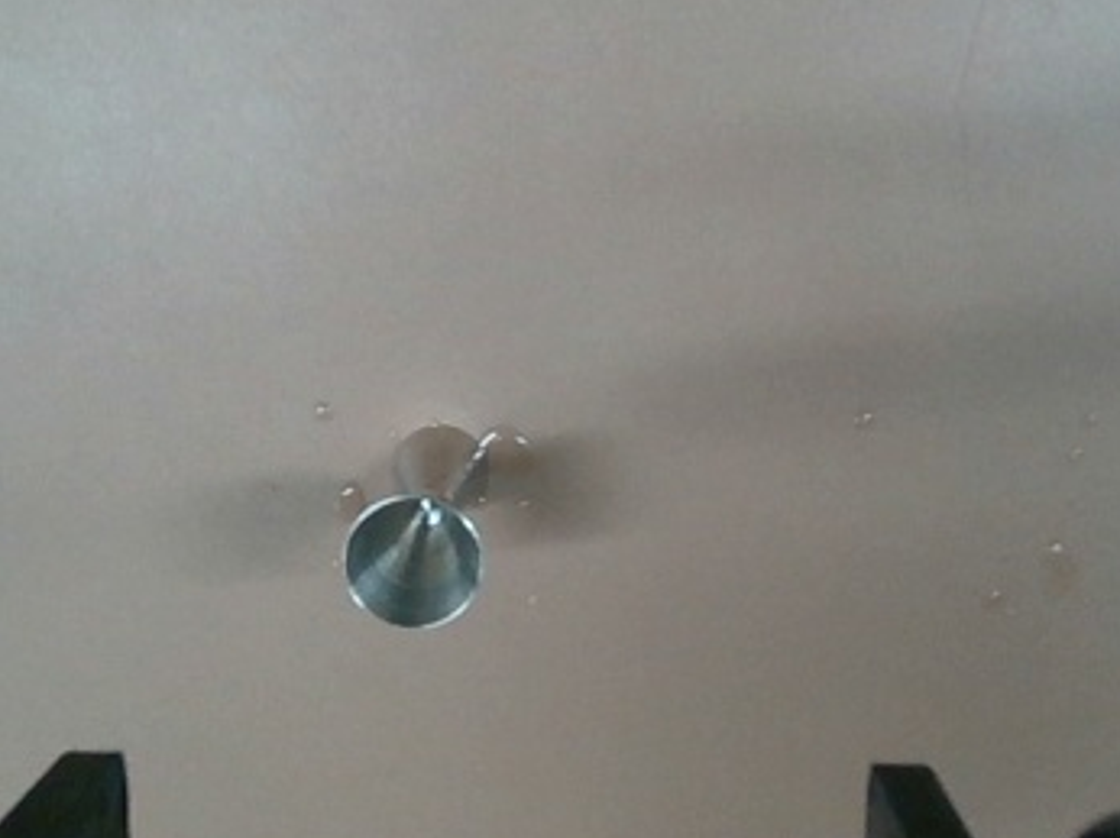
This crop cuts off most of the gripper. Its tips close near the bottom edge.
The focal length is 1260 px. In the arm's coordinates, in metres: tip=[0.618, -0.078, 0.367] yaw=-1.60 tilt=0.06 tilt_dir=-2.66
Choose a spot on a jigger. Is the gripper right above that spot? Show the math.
Jigger: pixel (412, 548)
Going straight down, the gripper lands at: (525, 369)
Error right in the picture ~ -0.040 m
Error up in the picture ~ -0.047 m
Picture right, in the arm's axes = (cos(yaw), sin(yaw)) = (cos(-1.60), sin(-1.60)) = (-0.029, -1.000)
Picture up, in the arm's axes = (-sin(yaw), cos(yaw)) = (1.000, -0.029)
Move = error right * picture right + error up * picture up = -0.040 * (-0.029, -1.000) + (-0.047) * (1.000, -0.029) = (-0.046, 0.041) m
New position = tip + move = (0.618, -0.078) + (-0.046, 0.041) = (0.572, -0.037) m
Length of the move = sqrt((-0.046)**2 + 0.041**2) = 0.062 m
Lined up (within 0.02 m)? 0.062 >= 0.02, so no
